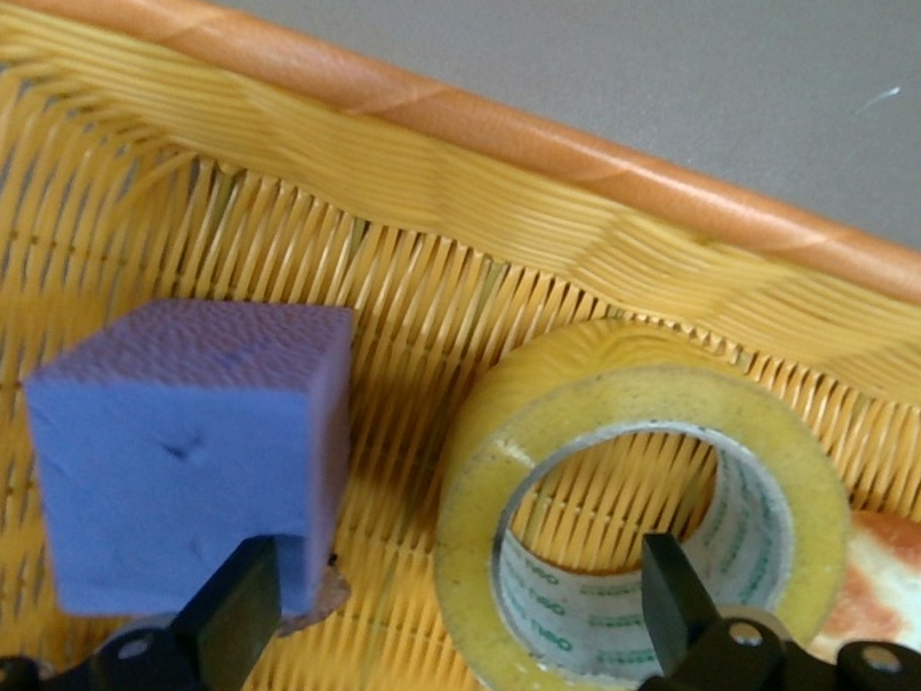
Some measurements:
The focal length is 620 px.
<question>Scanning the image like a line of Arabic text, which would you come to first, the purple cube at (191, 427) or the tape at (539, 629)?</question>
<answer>The tape</answer>
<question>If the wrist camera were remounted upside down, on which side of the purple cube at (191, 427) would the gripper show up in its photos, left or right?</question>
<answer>Left</answer>
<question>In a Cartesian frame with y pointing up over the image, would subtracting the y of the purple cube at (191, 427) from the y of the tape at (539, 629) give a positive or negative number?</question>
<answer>Negative</answer>
